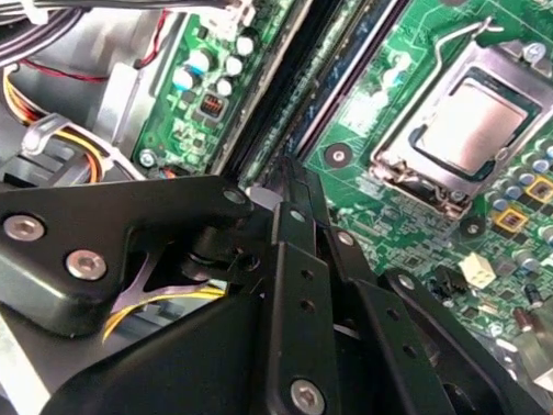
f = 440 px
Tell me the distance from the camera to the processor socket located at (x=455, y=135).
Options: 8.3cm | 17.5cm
17.5cm
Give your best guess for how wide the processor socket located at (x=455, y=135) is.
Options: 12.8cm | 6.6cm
6.6cm
